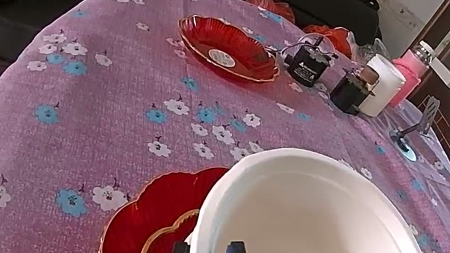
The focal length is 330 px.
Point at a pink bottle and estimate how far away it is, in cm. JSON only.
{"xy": [414, 65], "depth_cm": 66.3}
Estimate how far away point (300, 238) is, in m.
0.192
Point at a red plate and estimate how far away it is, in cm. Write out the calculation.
Location: (219, 43)
Edge pixels: (179, 20), (275, 76)
Apparent span = sqrt((275 - 179)^2 + (76 - 20)^2) = 111 px
Actual span: about 16.3 cm
Depth = focal length * actual span / apparent span = 330 * 16.3 / 111 = 48.5 cm
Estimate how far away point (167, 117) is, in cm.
33.9
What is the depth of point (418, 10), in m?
1.648
